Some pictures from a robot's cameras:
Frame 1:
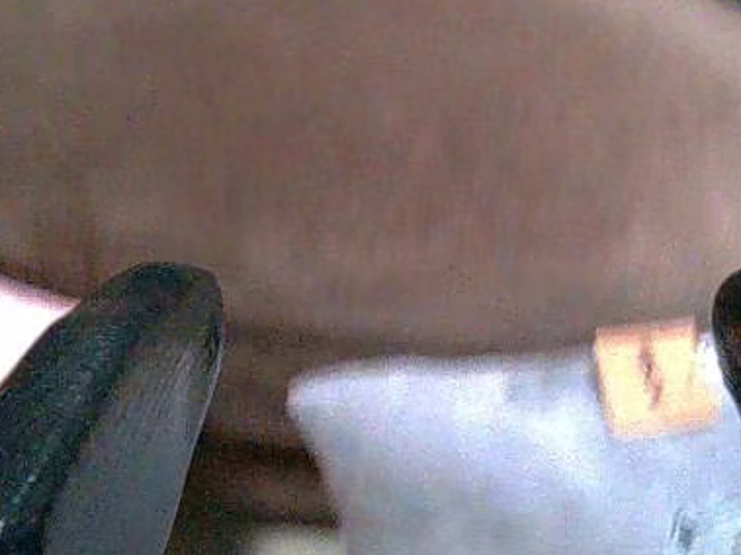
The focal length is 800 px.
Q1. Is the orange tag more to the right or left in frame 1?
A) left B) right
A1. B)

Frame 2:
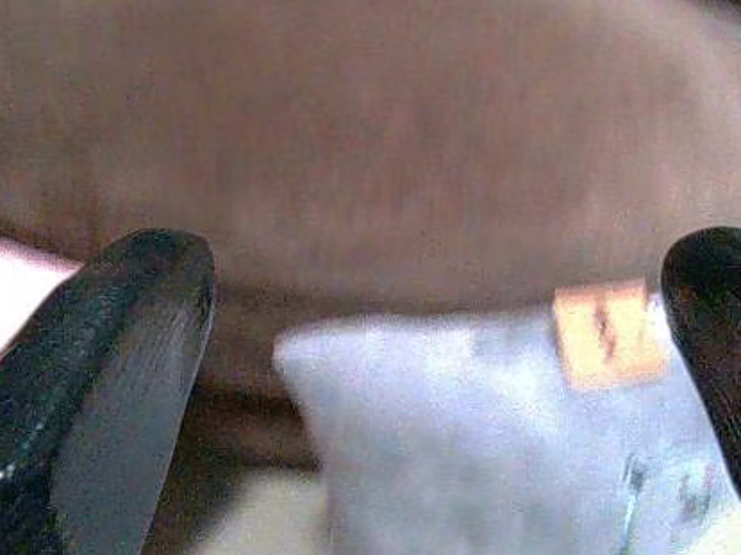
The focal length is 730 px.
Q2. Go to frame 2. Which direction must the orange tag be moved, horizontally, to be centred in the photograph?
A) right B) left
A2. B)

